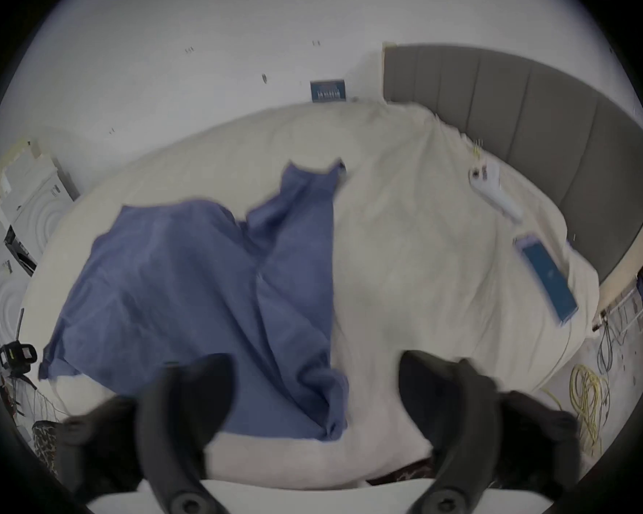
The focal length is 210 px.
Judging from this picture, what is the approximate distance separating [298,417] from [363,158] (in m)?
0.422

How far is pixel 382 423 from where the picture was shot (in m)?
0.138

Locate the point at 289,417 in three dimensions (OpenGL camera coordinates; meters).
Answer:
(-0.027, -0.137, -0.140)

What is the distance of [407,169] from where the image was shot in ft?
1.125

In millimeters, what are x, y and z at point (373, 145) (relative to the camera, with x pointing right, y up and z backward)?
(116, 251, -412)

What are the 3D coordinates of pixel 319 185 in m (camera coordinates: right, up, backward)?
(-0.003, 0.108, -0.300)

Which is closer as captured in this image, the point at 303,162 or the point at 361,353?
the point at 361,353

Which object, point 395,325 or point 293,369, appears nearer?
point 293,369

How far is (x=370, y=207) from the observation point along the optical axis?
0.961 feet

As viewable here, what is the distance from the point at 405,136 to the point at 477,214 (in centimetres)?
28.8

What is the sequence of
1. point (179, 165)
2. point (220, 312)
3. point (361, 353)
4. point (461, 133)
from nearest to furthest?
point (361, 353)
point (220, 312)
point (461, 133)
point (179, 165)

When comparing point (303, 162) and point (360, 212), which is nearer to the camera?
point (360, 212)

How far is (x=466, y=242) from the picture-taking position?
24.4 centimetres

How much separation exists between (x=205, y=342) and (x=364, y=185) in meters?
0.315

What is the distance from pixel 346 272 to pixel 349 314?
5.0 centimetres

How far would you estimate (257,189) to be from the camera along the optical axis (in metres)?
0.347

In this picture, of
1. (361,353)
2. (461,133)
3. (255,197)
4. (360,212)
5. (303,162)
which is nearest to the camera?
(361,353)

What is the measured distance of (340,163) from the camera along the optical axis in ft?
1.131

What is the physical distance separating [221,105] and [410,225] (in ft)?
3.623

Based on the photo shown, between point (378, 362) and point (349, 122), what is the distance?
60.8 centimetres

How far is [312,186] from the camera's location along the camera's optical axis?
0.300m

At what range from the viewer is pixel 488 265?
21.8 cm

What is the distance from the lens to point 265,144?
1.559 ft
